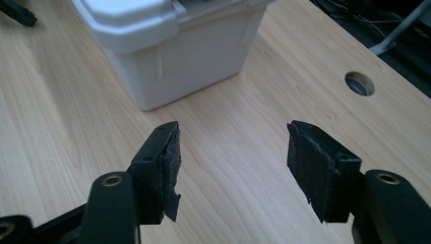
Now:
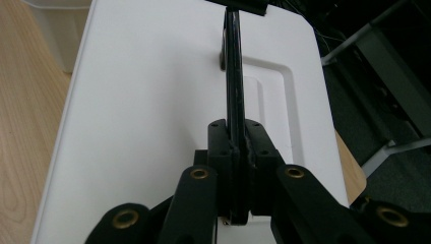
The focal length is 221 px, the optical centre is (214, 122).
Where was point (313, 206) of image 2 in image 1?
on the gripper
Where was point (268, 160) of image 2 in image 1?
on the gripper
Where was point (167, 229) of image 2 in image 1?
on the gripper
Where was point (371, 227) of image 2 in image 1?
on the gripper
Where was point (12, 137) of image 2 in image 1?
hidden
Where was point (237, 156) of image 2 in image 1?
on the gripper
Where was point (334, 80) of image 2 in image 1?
[399, 67]
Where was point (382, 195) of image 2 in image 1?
out of view
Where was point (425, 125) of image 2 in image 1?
out of view
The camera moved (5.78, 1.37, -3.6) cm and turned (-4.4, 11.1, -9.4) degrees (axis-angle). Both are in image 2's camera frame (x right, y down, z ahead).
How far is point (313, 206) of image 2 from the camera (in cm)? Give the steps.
Match in image 1: it moves with the camera, so can't triangulate
Depth ≈ 5.6 cm
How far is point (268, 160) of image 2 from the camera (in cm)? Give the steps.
Match in image 1: it moves with the camera, so can't triangulate
Depth ≈ 7.7 cm
